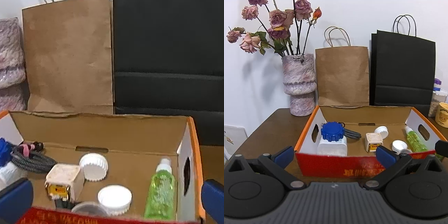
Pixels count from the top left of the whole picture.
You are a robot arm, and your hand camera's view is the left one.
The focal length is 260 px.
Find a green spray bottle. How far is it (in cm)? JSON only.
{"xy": [162, 190], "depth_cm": 29.3}
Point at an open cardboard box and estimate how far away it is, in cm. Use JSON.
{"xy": [194, 158], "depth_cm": 29.3}
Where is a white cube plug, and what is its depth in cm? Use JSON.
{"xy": [64, 180], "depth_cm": 31.4}
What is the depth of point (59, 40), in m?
0.50
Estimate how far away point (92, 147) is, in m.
0.45
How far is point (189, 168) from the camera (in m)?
0.30
